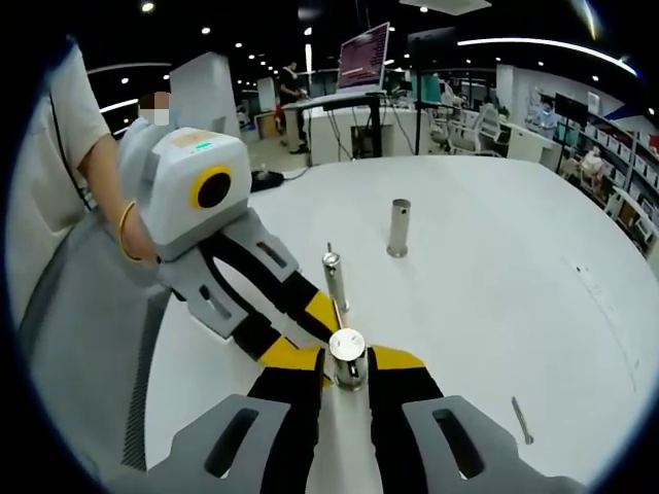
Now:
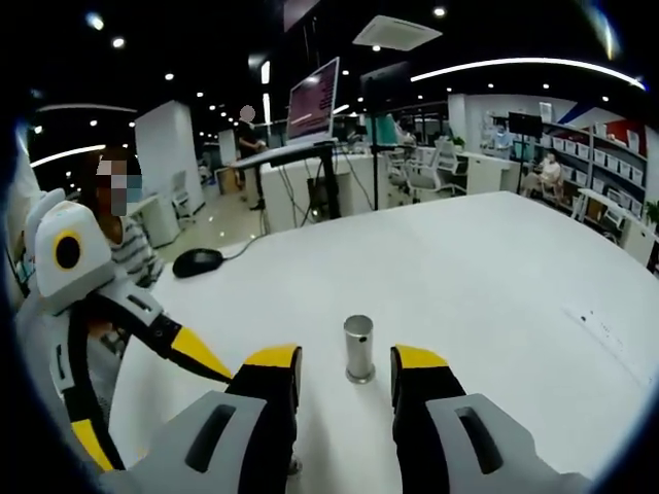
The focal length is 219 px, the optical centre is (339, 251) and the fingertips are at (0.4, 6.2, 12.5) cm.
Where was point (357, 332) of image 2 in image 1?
[400, 206]
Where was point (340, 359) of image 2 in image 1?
[382, 243]
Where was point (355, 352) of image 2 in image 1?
[396, 226]
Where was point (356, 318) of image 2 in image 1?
[400, 201]
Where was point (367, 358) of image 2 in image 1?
[403, 235]
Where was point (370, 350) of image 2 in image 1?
[406, 228]
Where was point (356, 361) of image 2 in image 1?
[395, 237]
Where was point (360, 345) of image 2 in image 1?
[402, 217]
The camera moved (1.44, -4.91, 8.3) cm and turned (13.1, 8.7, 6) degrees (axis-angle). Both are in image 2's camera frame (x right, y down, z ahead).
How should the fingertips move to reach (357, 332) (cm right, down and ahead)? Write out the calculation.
Match in image 1: (400, 206)
Lens distortion: too large to triangulate
Estimated depth ≈ 13.1 cm
Right of the camera ≈ 1.1 cm
Down from the camera ≈ 5.1 cm
Offset = (right, down, depth) - fingertips = (1.1, 5.1, 13.1) - (0.4, 6.2, 12.5) = (0.7, -1.1, 0.6) cm
Would closing now pinch that exact spot? maybe
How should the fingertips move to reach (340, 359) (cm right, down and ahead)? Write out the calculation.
Match in image 1: (382, 243)
Lens distortion: too large to triangulate
Estimated depth ≈ 18.0 cm
Right of the camera ≈ 0.0 cm
Down from the camera ≈ 9.7 cm
Offset = (right, down, depth) - fingertips = (0.0, 9.7, 18.0) - (0.4, 6.2, 12.5) = (-0.4, 3.5, 5.5) cm
Would closing now pinch that exact spot? no
